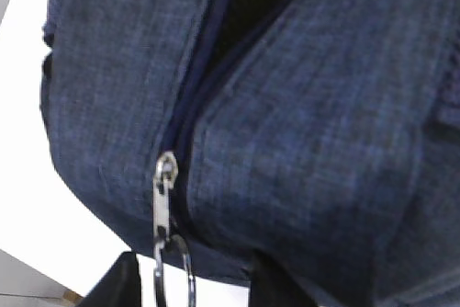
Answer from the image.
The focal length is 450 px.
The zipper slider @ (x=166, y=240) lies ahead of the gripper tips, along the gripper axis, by 0.5 cm.
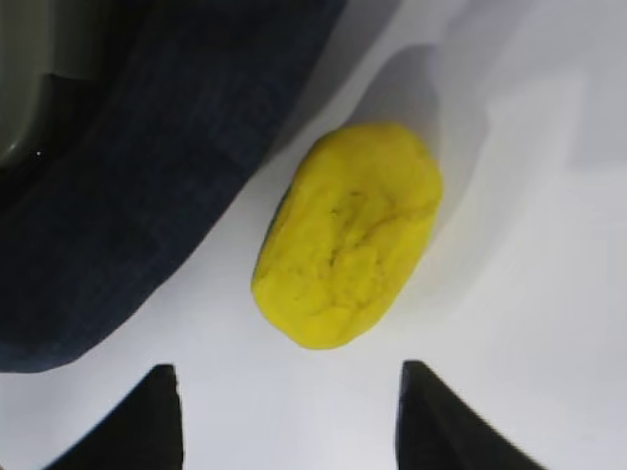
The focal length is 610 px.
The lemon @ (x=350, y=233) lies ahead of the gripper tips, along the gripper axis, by 8.2 cm.
